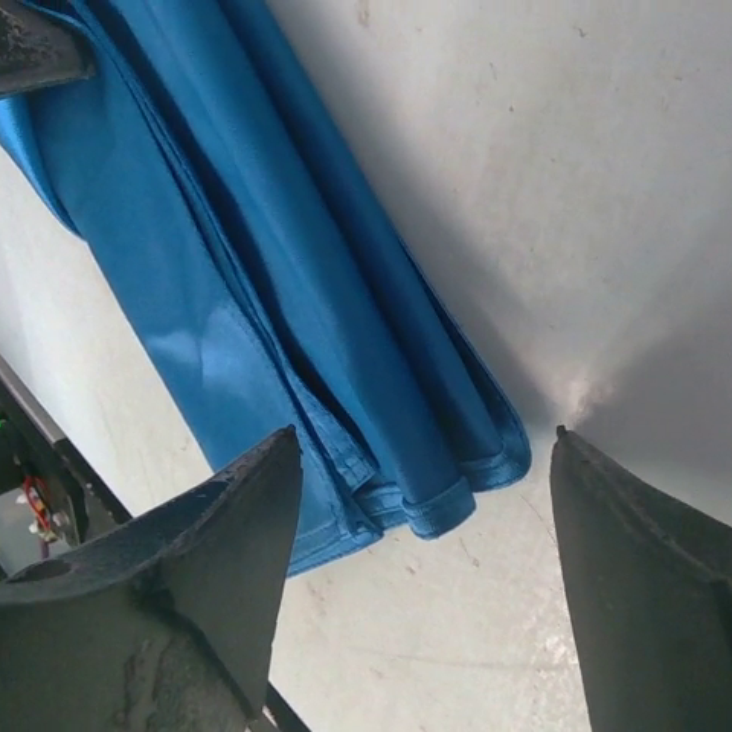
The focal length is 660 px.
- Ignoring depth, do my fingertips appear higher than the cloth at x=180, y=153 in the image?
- no
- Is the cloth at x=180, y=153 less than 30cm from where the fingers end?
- yes
